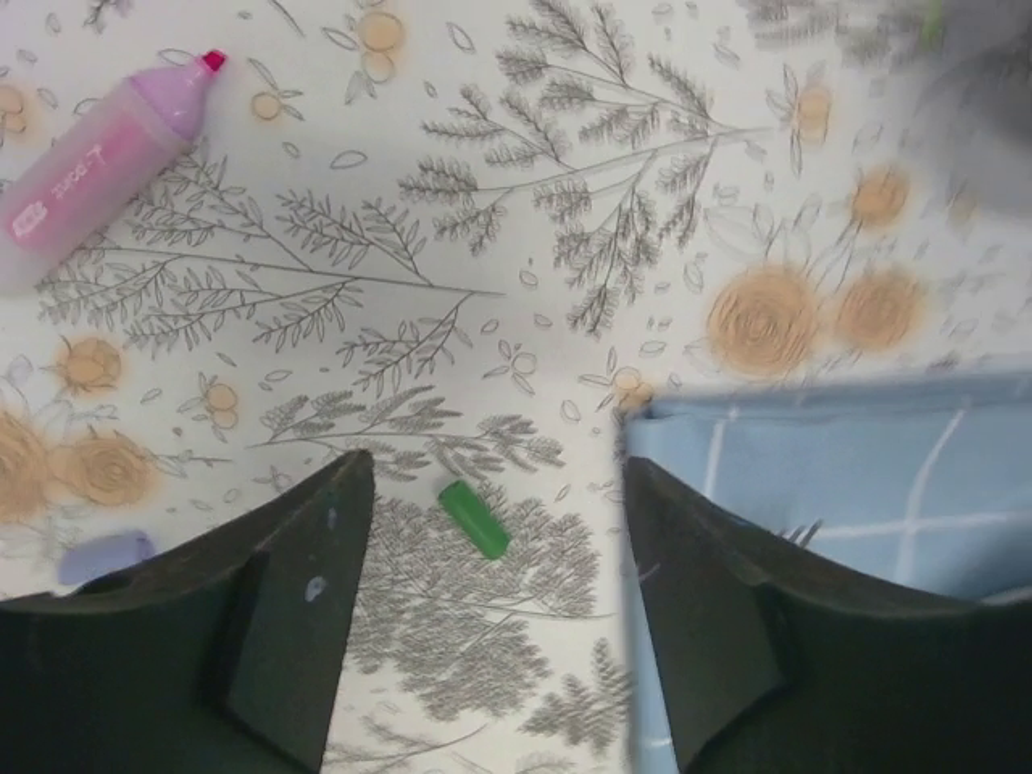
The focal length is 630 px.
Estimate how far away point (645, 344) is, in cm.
22.0
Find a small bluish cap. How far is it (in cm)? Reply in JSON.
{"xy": [105, 555], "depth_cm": 23.4}
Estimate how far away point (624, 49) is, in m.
0.194
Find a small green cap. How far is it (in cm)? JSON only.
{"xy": [457, 499], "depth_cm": 22.8}
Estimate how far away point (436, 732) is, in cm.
26.3
